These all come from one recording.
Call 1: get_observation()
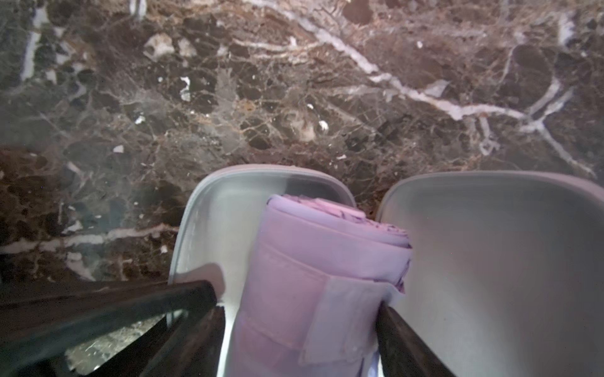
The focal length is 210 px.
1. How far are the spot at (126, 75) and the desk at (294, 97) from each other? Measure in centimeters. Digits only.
9.5
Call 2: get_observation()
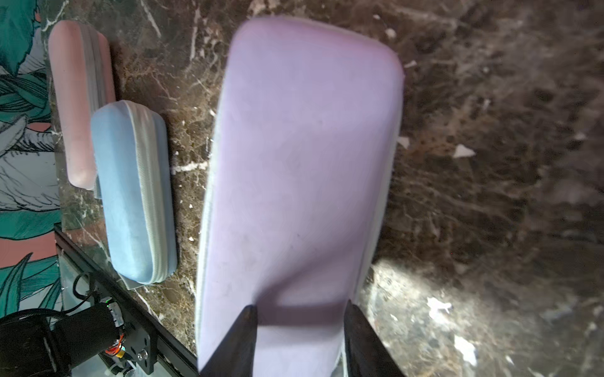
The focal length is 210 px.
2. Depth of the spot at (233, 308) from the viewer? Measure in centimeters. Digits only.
9.5
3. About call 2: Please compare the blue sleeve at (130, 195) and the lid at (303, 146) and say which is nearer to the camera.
lid
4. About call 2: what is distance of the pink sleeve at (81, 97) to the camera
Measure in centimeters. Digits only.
23.2
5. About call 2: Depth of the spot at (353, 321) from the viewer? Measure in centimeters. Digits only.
7.9
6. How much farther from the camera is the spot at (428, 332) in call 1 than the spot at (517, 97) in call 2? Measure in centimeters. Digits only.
3.1
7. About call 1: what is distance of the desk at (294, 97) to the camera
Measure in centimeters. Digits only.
12.1
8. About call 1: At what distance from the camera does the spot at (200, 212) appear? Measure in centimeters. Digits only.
11.8
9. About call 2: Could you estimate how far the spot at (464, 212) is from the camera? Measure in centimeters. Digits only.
10.9
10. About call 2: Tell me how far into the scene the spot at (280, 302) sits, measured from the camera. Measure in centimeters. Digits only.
9.3
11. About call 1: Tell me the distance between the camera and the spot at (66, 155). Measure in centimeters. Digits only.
12.3
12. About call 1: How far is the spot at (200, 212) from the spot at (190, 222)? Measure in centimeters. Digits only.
0.7
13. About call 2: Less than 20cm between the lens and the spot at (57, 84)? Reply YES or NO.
NO
